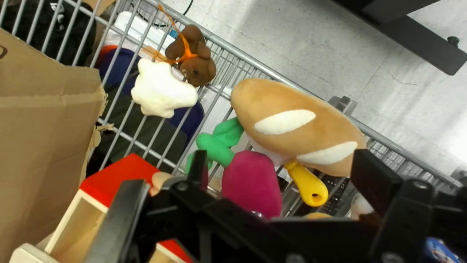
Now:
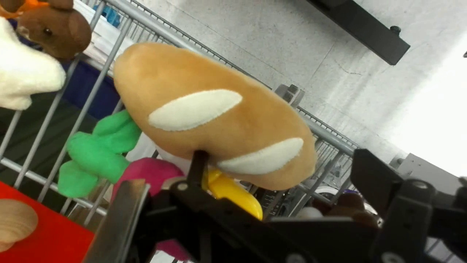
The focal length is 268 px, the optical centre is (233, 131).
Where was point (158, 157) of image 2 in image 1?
[253, 150]
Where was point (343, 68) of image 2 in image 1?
[397, 79]
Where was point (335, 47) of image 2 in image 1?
[388, 59]
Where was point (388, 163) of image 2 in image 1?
[448, 173]
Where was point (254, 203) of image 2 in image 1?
[321, 184]
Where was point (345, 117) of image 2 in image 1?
[400, 127]
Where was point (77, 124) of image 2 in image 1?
[199, 126]
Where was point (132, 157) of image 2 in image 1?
[236, 149]
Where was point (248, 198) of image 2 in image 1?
[316, 181]
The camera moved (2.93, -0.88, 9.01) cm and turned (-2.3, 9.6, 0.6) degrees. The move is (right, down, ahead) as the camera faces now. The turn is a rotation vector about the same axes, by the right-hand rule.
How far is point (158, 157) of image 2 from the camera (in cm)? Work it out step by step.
Same point in image 1: (253, 150)
Lens distortion: small
Corrected for the turn = (253, 150) rotated by (2.3, -9.6, -0.6) degrees = (208, 139)
Disparity in x = 208 - 158 = 50 px
Pixels from centre = 208 - 233 = -25 px
Depth = (focal length · move right - pixels from centre · move ahead) / disparity = (268 · 2.93 - (-25) · 9.01) / 50 = (785.24 - (-225.25)) / 50 = 1010.49 / 50 = 20.2 cm
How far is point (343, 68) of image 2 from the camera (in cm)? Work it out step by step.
Same point in image 1: (397, 79)
Lens distortion: small
Corrected for the turn = (397, 79) rotated by (2.3, -9.6, -0.6) degrees = (341, 71)
Disparity in y = 71 - 68 = 3 px, too small to triangulate
Estimated depth ≈ 91.2 cm
